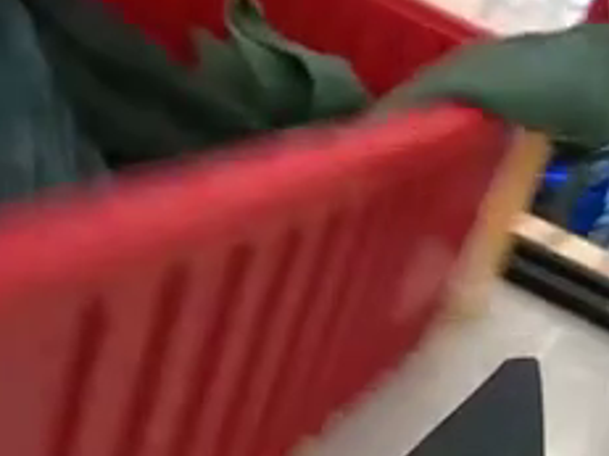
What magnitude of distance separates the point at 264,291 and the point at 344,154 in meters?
0.052

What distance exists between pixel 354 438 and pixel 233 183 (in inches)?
12.35

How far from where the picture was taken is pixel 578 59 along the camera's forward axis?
413mm

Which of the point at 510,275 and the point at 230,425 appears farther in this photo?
the point at 510,275

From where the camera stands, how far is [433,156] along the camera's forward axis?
35.4 cm

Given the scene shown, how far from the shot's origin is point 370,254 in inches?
14.02

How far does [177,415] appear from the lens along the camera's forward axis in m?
0.282

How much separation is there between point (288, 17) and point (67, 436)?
415mm

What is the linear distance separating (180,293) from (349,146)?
85 millimetres

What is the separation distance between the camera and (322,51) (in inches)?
23.21

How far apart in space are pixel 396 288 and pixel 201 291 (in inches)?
7.09

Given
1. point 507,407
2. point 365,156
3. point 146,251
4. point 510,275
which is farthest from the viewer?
point 510,275

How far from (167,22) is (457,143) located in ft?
1.089

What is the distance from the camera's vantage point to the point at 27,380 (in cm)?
20.7

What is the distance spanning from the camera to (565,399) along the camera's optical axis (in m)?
0.622

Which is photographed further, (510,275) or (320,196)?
(510,275)

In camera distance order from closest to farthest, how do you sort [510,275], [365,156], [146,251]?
[146,251] → [365,156] → [510,275]

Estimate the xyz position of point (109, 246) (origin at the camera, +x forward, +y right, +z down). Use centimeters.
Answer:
(20.7, -4.2, 0.4)

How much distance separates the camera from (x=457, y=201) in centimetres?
42.3

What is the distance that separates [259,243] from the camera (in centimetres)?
26.4

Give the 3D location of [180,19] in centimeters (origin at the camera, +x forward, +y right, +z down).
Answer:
(63.7, -8.2, -14.5)

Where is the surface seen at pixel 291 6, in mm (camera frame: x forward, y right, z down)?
(595, -6, -148)

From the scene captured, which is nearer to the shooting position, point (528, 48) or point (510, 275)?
point (528, 48)
